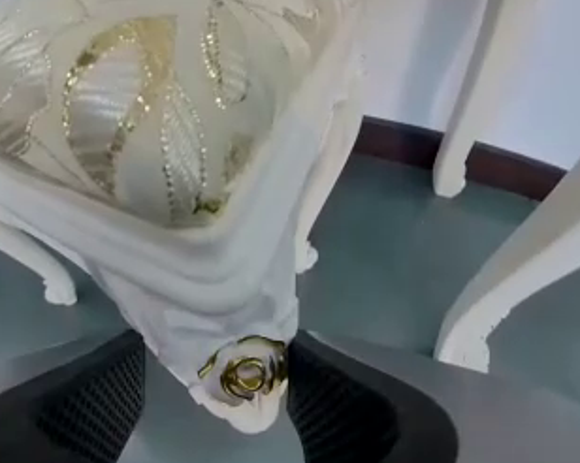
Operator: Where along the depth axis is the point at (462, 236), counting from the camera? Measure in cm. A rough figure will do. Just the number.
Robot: 54
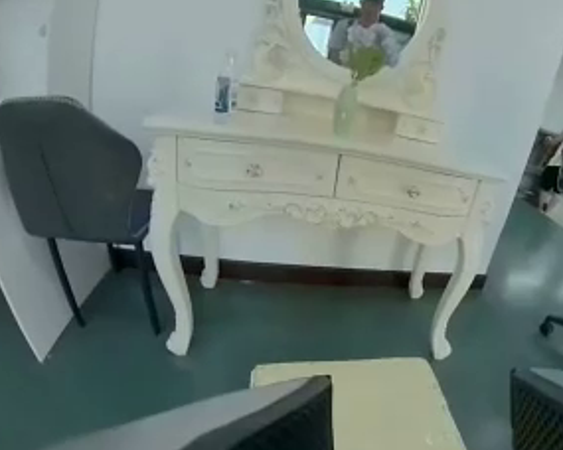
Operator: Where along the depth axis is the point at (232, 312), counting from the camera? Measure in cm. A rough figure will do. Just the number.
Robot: 125
